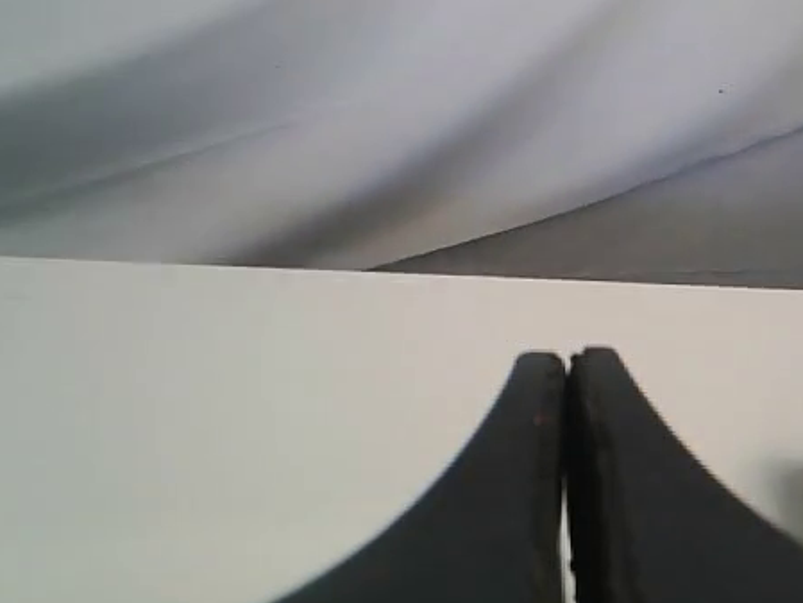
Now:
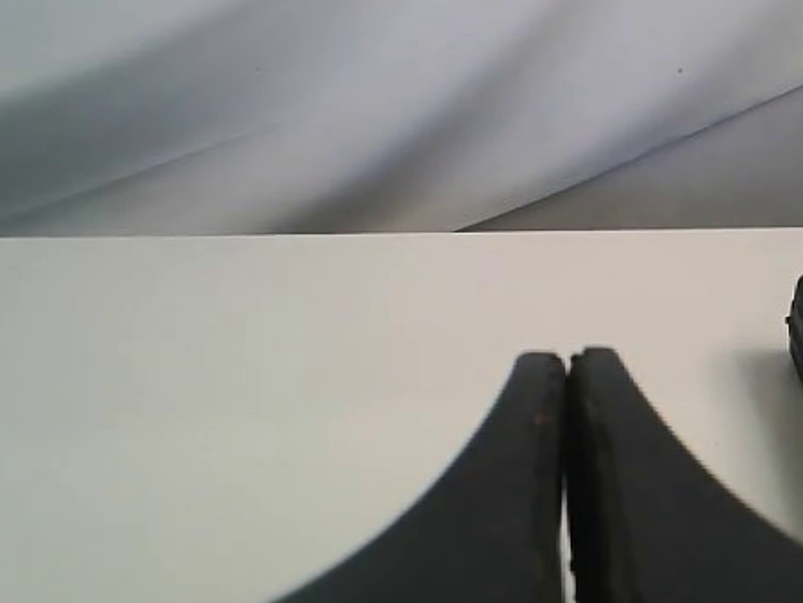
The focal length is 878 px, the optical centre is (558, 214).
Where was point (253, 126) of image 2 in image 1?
[265, 125]
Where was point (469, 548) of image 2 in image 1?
on the gripper
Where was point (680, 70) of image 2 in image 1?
[719, 90]
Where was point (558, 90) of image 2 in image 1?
[588, 104]
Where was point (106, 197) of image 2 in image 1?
[112, 189]
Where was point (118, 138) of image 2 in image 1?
[125, 130]
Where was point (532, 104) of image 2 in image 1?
[559, 117]
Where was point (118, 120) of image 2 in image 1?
[125, 112]
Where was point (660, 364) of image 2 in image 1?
hidden
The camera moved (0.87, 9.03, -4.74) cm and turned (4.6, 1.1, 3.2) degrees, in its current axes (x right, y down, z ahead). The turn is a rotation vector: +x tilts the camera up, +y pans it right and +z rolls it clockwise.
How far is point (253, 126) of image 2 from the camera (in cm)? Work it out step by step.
In image 1: (265, 125)
Lens distortion: small
Without the rotation = (265, 125) rotated by (-4.6, -1.1, -3.2) degrees = (245, 212)
Disparity in y = 212 − 126 = 86 px
Pixels from centre = 212 − 214 = -2 px
Depth = (focal length × move down − pixels from centre × move ahead) ÷ disparity = (878 × 9.03 − (-2) × (-4.74)) ÷ 86 = (7928.34 − 9.48) ÷ 86 = 7918.86 ÷ 86 = 92.1 cm
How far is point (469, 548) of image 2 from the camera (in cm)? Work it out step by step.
In image 1: it moves with the camera, so can't triangulate
Estimated depth ≈ 6.9 cm
